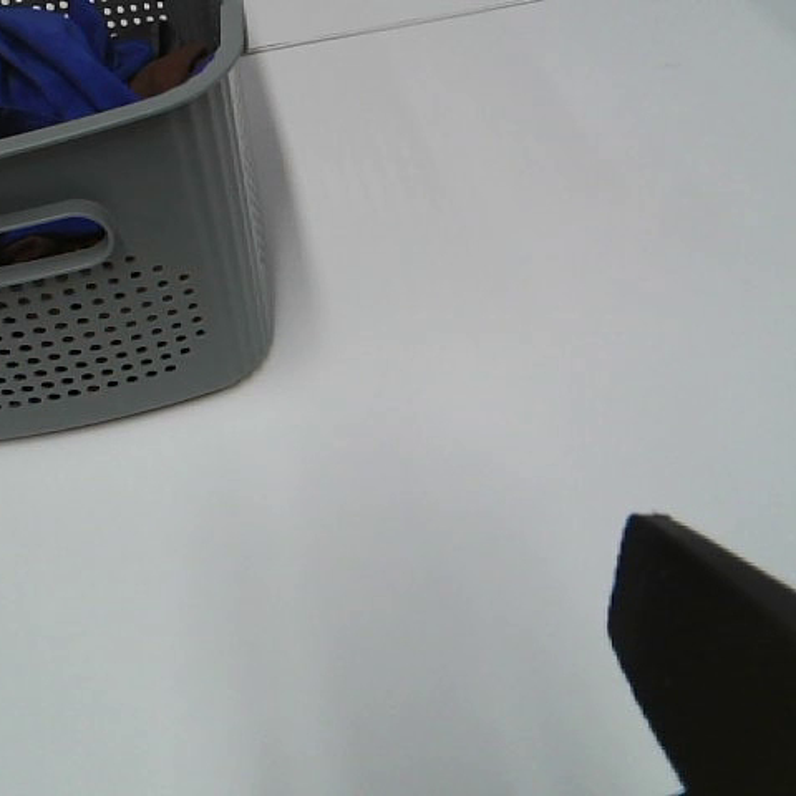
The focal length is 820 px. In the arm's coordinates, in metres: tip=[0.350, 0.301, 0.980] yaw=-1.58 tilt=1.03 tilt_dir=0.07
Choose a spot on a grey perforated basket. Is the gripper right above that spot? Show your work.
Grey perforated basket: at (45, 334)
Where the gripper would land: below the picture
Gap right in the picture ≈ -0.133 m
Gap up in the picture ≈ 0.201 m
Picture right, in the arm's axes = (cos(yaw), sin(yaw)) = (cos(-1.58), sin(-1.58)) = (-0.009, -1.000)
Picture up, in the arm's axes = (-sin(yaw), cos(yaw)) = (1.000, -0.009)
Move = gap right × picture right + gap up × picture up = -0.133 × (-0.009, -1.000) + 0.201 × (1.000, -0.009) = (0.202, 0.131) m
New position = tip + move = (0.350, 0.301) + (0.202, 0.131) = (0.552, 0.432) m
Length of the move = √(0.202² + 0.131²) = 0.241 m
Lined up (within 0.02 m)? 0.241 ≥ 0.02, so no
